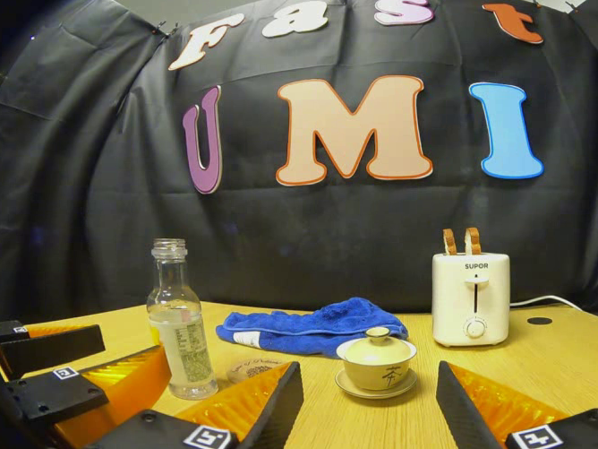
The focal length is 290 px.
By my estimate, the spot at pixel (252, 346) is 45.2 centimetres from the camera.
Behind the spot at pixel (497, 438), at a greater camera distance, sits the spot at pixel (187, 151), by 80.4 centimetres.
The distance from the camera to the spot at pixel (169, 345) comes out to 25.1 centimetres.
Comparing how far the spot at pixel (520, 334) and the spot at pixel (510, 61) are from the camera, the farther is the spot at pixel (510, 61).
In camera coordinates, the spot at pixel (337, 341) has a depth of 40.9 centimetres.
